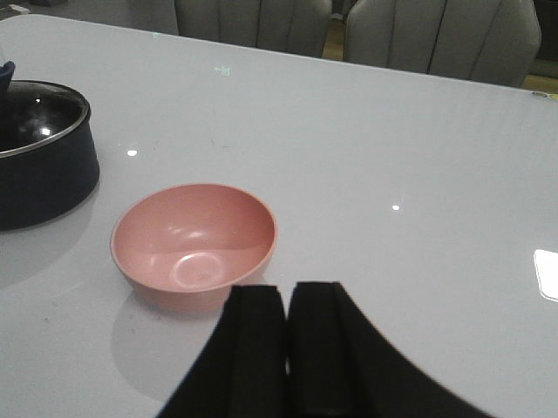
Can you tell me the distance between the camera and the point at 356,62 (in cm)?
118.6

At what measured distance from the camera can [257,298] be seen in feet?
0.34

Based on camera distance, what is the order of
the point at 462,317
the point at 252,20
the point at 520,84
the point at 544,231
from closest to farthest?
the point at 462,317 < the point at 544,231 < the point at 520,84 < the point at 252,20

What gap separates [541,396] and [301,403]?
1.078 feet

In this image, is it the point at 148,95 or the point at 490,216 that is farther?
the point at 148,95

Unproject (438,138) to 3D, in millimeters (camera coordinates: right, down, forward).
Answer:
(236, -88, 625)

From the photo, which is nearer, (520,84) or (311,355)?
(311,355)

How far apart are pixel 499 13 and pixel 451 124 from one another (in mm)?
603

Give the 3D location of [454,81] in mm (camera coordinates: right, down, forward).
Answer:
(332, -219, 805)

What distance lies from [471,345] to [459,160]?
29.9 centimetres

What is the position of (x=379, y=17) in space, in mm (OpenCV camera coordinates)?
(274, -480, 1145)

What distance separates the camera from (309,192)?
19.87 inches

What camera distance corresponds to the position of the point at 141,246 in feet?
1.24

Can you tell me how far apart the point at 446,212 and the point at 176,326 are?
319 mm

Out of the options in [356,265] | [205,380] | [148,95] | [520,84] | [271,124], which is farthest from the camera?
[520,84]

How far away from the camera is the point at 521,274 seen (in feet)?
1.36

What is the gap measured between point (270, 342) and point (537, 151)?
0.64 meters

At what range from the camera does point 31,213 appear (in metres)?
0.42

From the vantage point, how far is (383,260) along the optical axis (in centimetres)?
42.0

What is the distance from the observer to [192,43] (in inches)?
35.87

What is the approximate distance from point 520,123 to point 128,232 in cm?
61.2

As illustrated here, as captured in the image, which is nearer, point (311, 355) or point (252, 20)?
point (311, 355)

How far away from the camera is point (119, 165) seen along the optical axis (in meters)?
0.53
